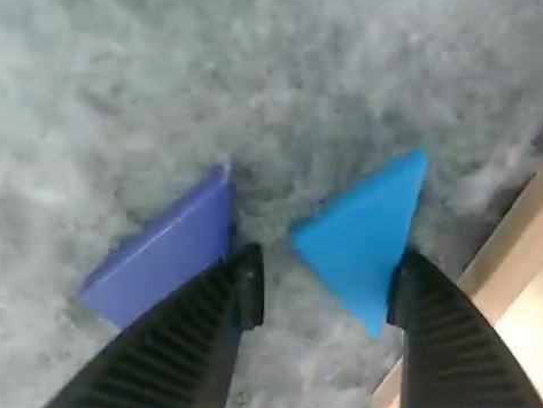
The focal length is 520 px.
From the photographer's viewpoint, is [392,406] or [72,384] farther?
[392,406]

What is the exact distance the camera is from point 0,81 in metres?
0.118

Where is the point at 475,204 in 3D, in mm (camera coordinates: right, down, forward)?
(46, 0, 117)

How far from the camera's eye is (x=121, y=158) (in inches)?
4.86

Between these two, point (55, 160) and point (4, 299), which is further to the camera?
point (4, 299)

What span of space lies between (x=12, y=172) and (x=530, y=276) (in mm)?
123

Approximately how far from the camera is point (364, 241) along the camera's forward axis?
0.398ft

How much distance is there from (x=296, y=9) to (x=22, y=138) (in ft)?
0.236

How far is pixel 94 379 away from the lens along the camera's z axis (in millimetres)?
86

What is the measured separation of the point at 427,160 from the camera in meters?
0.113

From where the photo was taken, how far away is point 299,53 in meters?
0.104

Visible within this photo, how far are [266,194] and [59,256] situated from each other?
0.198 ft

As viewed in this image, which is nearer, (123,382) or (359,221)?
(123,382)

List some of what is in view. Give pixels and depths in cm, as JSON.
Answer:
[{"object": "light blue triangle", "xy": [361, 238], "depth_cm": 12.1}]

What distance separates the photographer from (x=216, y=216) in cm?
12.3

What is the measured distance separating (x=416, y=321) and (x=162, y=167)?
0.065 metres

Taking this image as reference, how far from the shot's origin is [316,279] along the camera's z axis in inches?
5.16

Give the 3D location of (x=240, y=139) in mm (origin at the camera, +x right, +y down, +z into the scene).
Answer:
(-7, -14, 115)
